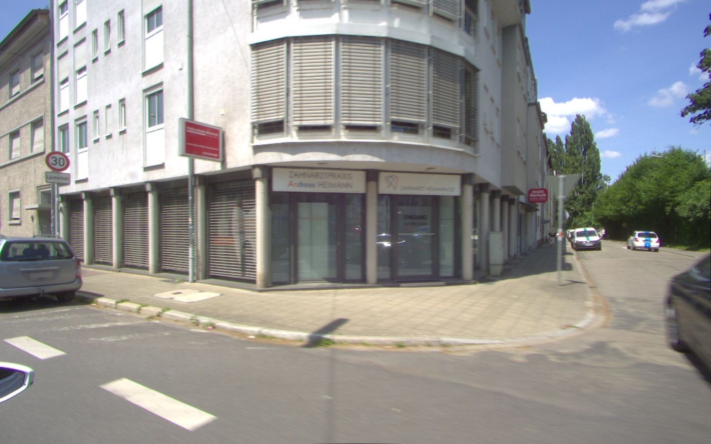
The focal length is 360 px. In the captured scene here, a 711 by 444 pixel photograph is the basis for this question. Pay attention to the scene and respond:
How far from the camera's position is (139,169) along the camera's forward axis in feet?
37.2

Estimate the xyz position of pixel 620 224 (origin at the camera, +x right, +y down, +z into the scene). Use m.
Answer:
(48.70, -0.69, 67.07)

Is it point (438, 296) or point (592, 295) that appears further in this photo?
point (592, 295)

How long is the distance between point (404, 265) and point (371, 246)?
47.1 inches

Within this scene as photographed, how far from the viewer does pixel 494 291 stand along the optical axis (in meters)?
8.65

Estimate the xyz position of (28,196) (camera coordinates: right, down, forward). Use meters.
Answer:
(-15.84, -1.49, 17.58)

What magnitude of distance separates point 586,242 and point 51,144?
3422 centimetres

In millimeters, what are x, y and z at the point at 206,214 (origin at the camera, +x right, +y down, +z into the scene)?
(-4098, -368, 9970)

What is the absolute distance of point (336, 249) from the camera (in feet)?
30.0

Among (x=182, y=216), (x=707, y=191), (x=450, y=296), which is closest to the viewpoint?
(x=450, y=296)

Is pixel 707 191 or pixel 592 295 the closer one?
pixel 592 295

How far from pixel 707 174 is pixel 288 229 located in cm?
3753

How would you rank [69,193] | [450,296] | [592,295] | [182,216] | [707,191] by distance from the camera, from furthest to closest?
[707,191], [69,193], [182,216], [592,295], [450,296]

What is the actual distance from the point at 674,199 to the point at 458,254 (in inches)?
1340

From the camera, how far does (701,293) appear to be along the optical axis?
154 inches

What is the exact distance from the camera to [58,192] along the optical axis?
15.3m

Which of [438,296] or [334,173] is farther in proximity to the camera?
[334,173]

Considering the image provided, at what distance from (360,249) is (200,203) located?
175 inches

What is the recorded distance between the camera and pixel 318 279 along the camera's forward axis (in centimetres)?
897

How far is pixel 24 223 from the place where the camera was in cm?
1791

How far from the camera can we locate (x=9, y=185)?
19.2 meters

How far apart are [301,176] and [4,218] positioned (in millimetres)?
21375

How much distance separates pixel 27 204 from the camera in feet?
53.1
